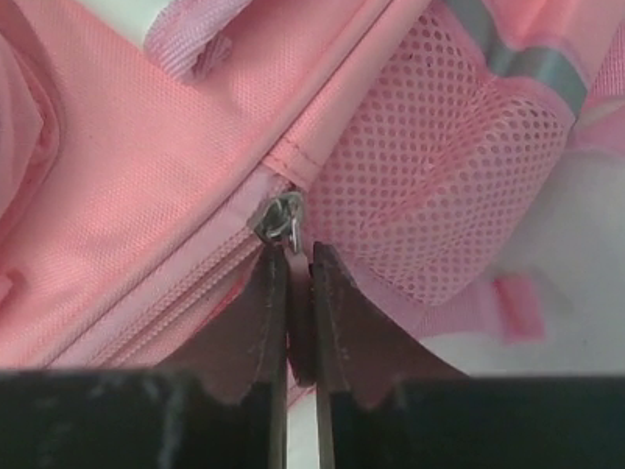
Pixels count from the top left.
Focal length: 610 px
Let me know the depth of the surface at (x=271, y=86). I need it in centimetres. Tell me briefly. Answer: About 15.1 centimeters from the camera.
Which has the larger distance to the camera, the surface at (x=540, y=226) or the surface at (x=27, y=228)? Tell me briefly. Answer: It's the surface at (x=540, y=226).
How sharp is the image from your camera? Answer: It is somewhat soft and slightly blurry, though the main shapes are still clear.
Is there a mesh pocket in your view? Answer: Yes, on the right side.
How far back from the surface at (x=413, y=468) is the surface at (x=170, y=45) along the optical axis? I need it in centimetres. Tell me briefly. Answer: Around 10.9 centimeters, I think.
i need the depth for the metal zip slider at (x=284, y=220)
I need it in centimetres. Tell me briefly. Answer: The camera is 15.5 centimeters from the metal zip slider at (x=284, y=220).
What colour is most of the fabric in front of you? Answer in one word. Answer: Pink
